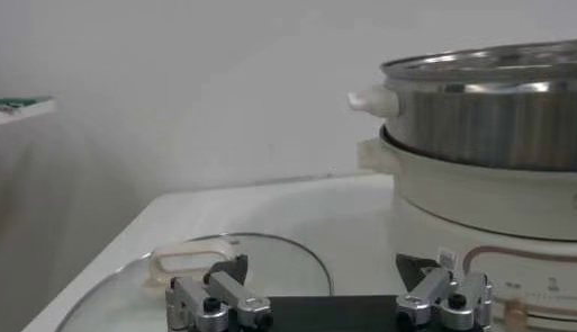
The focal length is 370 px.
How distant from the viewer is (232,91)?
683 mm

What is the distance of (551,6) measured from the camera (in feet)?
1.996

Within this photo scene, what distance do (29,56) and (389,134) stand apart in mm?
670

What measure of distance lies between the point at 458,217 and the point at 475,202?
24 mm

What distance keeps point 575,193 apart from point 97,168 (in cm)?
76.3

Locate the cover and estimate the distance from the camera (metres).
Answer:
[109,330], 0.378 metres

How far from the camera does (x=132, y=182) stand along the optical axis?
74.9cm

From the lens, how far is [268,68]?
0.667 meters

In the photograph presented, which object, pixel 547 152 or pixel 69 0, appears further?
pixel 69 0

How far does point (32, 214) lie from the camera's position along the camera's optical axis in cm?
78.4

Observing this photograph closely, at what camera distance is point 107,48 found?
675 mm

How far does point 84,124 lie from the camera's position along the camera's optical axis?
71.9cm

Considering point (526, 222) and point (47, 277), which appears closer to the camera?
point (526, 222)

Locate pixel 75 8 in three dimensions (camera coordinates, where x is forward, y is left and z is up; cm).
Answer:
(65.7, 36.8, 27.2)

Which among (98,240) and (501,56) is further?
(98,240)

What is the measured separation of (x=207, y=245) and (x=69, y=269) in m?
0.610

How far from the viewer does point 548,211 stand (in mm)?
262

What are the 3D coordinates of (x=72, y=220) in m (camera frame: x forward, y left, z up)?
(0.782, 0.449, -0.113)
